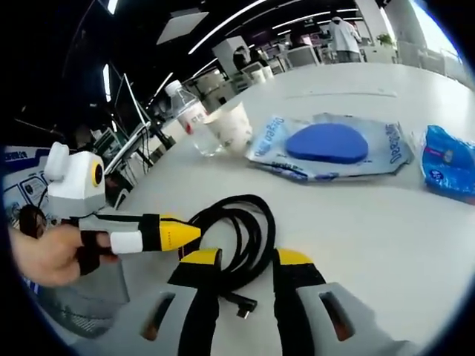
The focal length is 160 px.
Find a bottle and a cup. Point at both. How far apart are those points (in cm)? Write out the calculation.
Bottle: pixel (188, 110), depth ≈ 25.5 cm
Cup: pixel (230, 125), depth ≈ 21.6 cm
Gap across the image ≈ 9.6 cm
Depth gap = 25.5 - 21.6 = 3.9 cm
Straight-line distance = √(gap across the image² + depth gap²) = √(9.6² + 3.9²) = 10.4 cm
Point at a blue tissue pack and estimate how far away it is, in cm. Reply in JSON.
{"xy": [269, 151], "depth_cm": 21.6}
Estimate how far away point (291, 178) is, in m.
0.177
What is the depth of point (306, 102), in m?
0.316
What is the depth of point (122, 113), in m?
0.542
